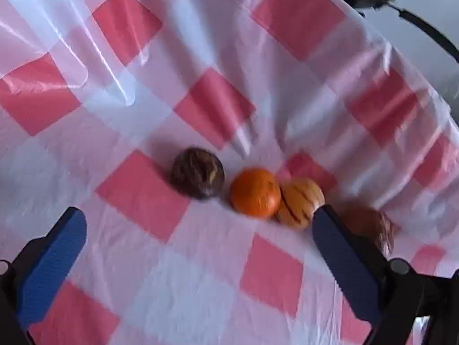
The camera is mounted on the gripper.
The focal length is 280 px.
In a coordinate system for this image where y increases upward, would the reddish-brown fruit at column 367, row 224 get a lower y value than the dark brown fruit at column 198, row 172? Yes.
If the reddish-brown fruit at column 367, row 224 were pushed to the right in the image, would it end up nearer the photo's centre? No.
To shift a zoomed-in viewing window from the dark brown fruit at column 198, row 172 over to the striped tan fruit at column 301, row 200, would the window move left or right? Right.
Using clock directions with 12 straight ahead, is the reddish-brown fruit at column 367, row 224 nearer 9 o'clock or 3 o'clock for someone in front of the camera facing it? 9 o'clock.
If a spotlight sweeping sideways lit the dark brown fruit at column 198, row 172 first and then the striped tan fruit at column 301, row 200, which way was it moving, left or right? Right.
